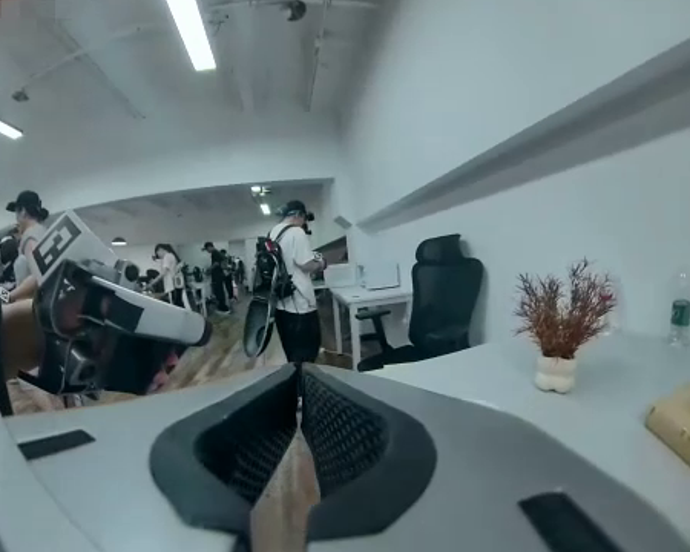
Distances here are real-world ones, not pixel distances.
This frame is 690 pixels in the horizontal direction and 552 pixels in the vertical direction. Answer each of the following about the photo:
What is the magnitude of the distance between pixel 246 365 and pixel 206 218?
320.9 centimetres

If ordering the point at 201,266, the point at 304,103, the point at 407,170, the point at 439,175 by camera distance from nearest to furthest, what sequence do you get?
the point at 439,175 → the point at 407,170 → the point at 304,103 → the point at 201,266

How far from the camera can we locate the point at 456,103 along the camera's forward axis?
3.086 feet

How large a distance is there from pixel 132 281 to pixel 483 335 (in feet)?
4.907

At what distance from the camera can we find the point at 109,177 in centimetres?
198.2

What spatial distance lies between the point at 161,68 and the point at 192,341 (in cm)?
322.7

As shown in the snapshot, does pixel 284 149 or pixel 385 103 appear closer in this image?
pixel 385 103

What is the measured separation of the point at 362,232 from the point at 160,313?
2.720 metres

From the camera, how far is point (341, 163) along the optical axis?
9.113ft

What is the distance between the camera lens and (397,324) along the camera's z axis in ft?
7.437

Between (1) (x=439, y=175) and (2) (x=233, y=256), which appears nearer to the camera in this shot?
(1) (x=439, y=175)

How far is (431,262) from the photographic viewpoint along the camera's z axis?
1464 mm

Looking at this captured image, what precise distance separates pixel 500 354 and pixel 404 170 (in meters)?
1.335

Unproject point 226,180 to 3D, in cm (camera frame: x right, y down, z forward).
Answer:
(-142.2, -116.9, 243.3)

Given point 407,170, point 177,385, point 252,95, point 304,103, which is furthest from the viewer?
point 304,103

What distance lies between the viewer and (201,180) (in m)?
2.353

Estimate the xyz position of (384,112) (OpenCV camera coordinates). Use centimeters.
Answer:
(35.8, -129.7, 163.2)

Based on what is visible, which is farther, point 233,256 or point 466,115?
point 233,256

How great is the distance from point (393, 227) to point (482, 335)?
49.39 inches

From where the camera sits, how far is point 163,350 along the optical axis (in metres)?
0.159

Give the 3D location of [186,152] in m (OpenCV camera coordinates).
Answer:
(-1.970, -1.567, 2.263)

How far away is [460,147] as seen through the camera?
1.009 meters

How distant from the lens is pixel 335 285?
8.060 feet
